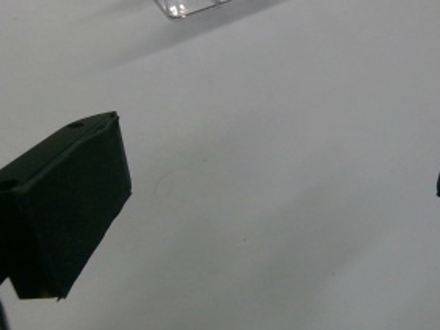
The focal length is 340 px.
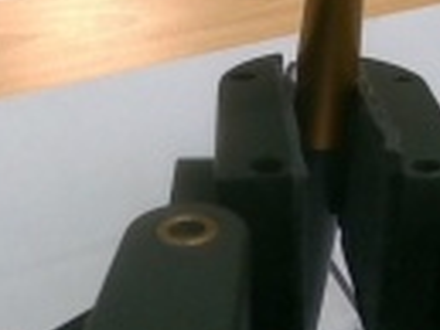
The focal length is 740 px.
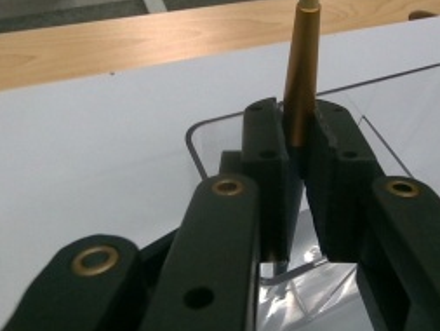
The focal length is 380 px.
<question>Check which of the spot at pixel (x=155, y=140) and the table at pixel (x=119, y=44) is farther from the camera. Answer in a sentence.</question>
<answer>The table at pixel (x=119, y=44) is the farther one.</answer>
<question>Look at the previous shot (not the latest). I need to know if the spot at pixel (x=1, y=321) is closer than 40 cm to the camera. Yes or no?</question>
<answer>Yes.</answer>
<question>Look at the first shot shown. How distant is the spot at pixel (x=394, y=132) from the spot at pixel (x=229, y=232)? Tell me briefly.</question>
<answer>~12.2 cm</answer>
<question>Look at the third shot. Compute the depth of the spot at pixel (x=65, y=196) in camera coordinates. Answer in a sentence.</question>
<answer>The camera is 23.3 cm from the spot at pixel (x=65, y=196).</answer>
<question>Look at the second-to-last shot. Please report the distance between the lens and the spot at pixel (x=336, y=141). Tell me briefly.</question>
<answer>Around 10.7 cm.</answer>
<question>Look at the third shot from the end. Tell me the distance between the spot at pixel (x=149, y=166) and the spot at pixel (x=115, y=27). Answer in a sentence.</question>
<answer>They're about 13.6 cm apart.</answer>
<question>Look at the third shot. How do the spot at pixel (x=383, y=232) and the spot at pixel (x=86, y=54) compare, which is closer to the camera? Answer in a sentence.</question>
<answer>The nearer one is the spot at pixel (x=383, y=232).</answer>
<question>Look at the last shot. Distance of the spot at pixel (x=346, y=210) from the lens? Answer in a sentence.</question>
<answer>The depth is 8.4 cm.</answer>
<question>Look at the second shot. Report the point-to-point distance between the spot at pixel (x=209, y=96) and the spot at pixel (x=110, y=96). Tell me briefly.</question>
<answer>4.4 cm or so.</answer>
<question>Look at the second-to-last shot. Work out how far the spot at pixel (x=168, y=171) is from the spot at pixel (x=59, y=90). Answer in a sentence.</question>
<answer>I get 6.7 cm.</answer>
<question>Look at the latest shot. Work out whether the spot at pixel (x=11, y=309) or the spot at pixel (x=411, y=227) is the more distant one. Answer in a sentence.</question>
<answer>My answer is the spot at pixel (x=11, y=309).</answer>
